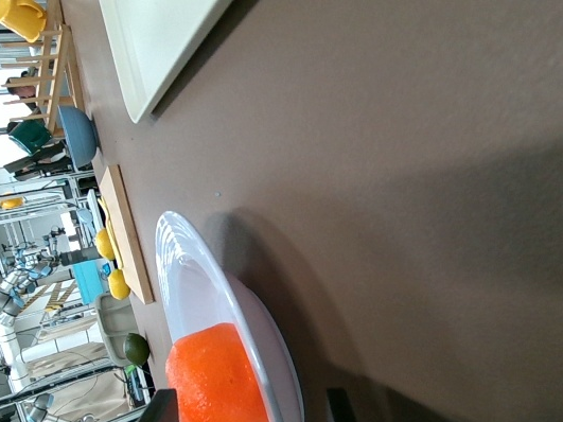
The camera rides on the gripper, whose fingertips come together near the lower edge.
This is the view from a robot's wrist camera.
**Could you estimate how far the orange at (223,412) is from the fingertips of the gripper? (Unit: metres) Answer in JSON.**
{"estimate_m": 0.055}

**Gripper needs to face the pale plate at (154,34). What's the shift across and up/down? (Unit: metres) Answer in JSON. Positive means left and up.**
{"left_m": 0.074, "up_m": 0.199}

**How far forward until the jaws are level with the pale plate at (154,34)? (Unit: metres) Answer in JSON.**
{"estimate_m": 0.144}

